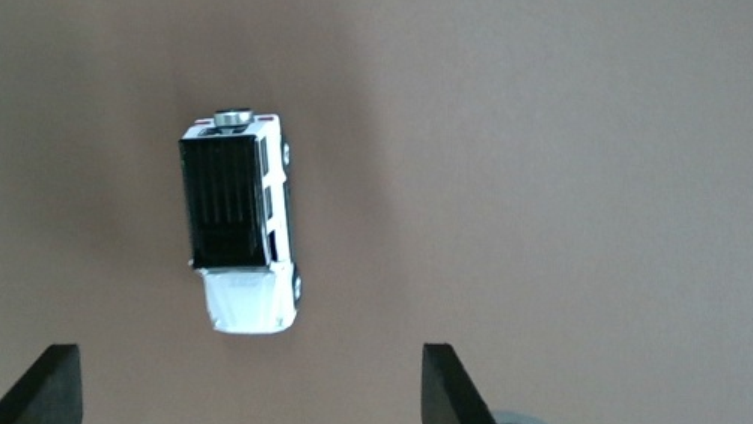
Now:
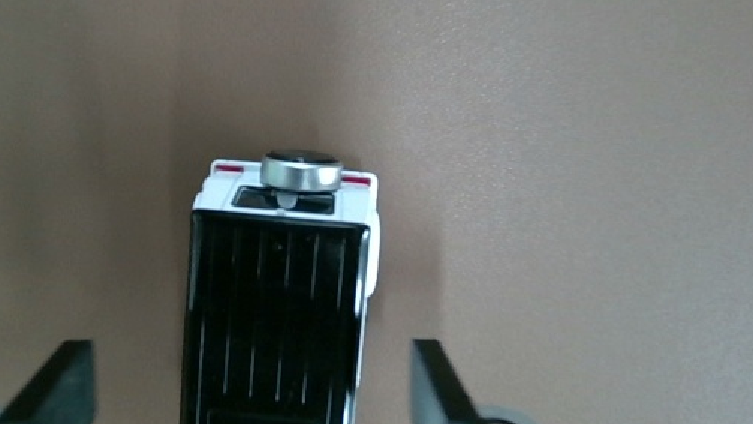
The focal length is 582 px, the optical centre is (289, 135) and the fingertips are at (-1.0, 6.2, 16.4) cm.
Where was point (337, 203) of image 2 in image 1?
[248, 128]
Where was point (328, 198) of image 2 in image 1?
[246, 127]
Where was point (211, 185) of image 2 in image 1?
[192, 129]
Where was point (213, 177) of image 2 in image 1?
[194, 126]
